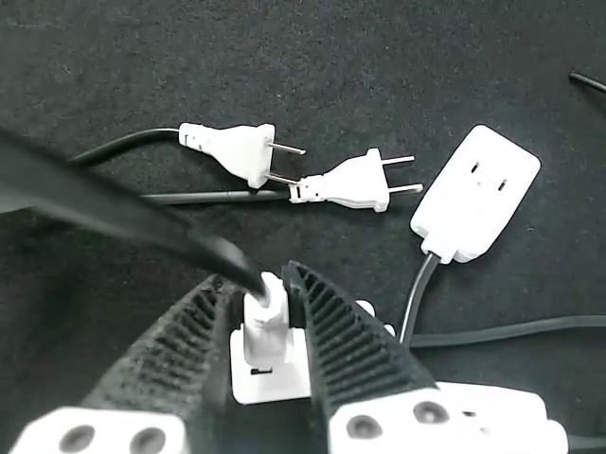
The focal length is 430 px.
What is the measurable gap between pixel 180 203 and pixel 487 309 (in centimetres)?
12.6

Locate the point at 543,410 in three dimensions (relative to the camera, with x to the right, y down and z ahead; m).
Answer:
(0.078, 0.061, 0.136)

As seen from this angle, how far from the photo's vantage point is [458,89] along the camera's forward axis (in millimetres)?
200

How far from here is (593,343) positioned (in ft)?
0.539

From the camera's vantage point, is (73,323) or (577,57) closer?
(73,323)

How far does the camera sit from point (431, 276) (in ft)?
0.554

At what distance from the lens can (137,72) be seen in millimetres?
190

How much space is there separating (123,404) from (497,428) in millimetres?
113

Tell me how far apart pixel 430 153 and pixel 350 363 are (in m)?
0.121

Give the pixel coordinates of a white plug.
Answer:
(267,317)

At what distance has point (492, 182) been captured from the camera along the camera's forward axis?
0.165 metres

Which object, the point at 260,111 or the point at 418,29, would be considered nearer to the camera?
the point at 260,111

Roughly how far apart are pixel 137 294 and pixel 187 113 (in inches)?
3.09

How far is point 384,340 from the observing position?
98mm

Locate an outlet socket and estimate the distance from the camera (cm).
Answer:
[270, 383], 13.9 cm

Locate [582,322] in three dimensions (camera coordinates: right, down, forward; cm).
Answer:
(11.1, 4.0, 16.7)

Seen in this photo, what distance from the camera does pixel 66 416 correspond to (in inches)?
2.96

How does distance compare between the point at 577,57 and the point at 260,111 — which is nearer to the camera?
the point at 260,111

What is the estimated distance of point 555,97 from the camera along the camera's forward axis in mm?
202

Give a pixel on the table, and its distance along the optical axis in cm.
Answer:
(96, 57), 19.1 cm
